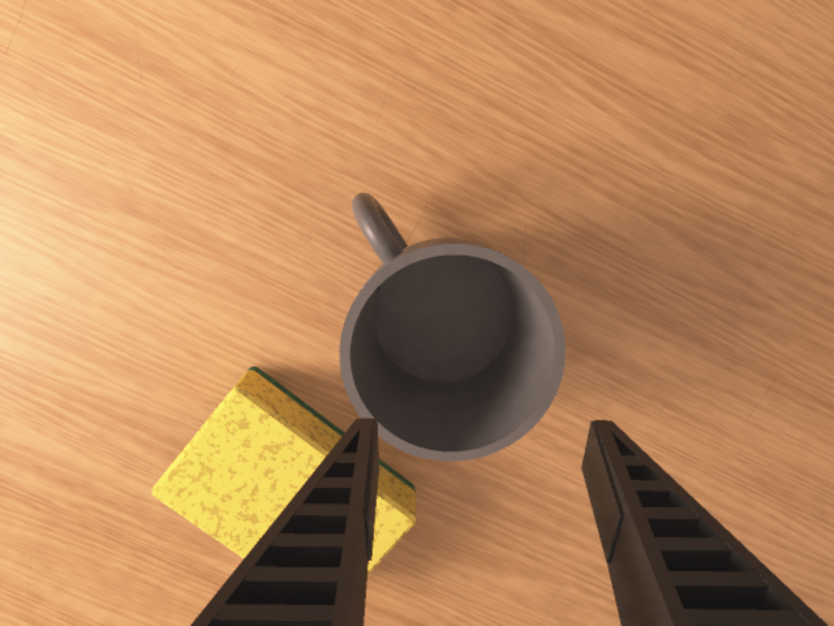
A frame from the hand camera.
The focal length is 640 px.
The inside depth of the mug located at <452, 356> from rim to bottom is 0.072 m.
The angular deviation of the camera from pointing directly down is 13 deg.
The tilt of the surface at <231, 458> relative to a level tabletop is 0 deg.
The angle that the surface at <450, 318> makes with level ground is 0 deg.
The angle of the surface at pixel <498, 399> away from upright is 5 deg.
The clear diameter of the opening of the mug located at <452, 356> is 0.082 m.
